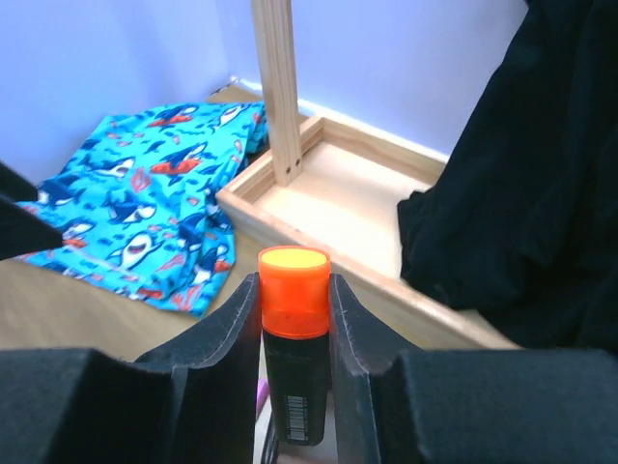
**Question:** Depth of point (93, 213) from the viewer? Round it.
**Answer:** 0.54 meters

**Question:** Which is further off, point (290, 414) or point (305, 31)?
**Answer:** Point (305, 31)

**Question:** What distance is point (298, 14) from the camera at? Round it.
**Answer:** 0.61 meters

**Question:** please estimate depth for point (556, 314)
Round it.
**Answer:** 0.33 meters

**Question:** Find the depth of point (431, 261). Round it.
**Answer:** 0.38 meters

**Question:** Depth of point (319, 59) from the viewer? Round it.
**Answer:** 0.64 meters

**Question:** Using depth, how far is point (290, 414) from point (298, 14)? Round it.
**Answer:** 0.62 meters

